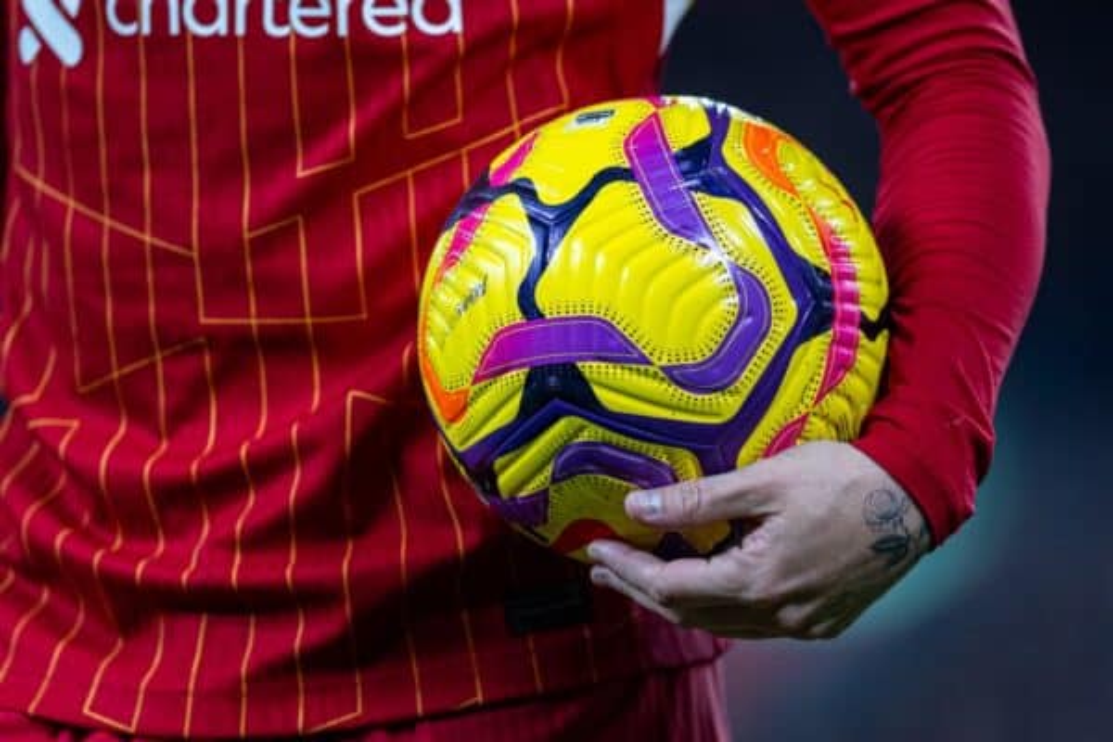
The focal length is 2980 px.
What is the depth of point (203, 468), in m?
1.533
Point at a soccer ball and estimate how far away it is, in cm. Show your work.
Pixel: (644, 316)
Edges: (444, 431), (852, 201)
Apparent span = √((852 - 444)² + (431 - 201)²) = 468 px
Physical span ≈ 21.7 cm
Distance from the camera = focal length × physical span / apparent span = 2980 × 21.7 / 468 = 138.2 cm
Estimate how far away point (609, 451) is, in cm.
137.5
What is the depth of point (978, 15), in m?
1.504
